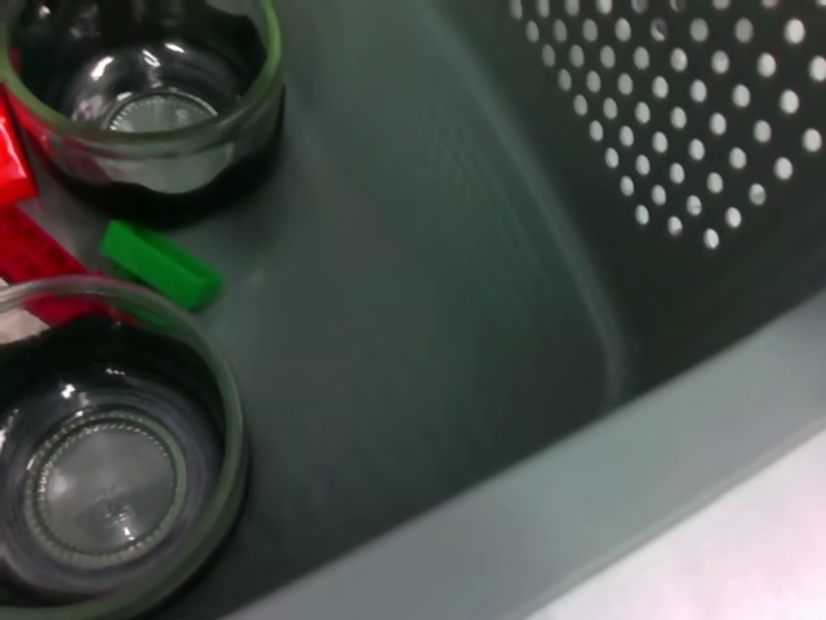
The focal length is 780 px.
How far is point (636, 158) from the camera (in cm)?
22.8
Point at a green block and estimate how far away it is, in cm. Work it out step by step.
Pixel: (161, 265)
Edges: (103, 236), (217, 294)
Size in the image = √((217 - 103)² + (294 - 236)²) = 128 px
True size ≈ 3.5 cm
Distance from the camera = focal length × true size / size in the image = 780 × 3.5 / 128 = 21.3 cm
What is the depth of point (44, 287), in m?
0.187
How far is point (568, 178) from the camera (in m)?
0.257
